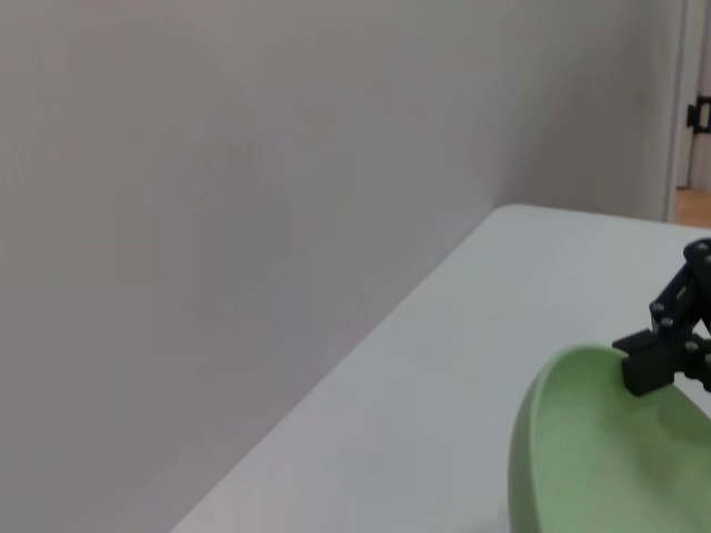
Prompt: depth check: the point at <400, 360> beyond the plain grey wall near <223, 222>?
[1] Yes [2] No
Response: [1] Yes

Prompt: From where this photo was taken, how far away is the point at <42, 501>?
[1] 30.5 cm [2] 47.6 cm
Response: [2] 47.6 cm

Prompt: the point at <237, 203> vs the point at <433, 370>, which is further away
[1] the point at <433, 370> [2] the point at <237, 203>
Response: [1] the point at <433, 370>

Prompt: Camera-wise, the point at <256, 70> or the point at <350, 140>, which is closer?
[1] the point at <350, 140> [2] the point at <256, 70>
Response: [2] the point at <256, 70>

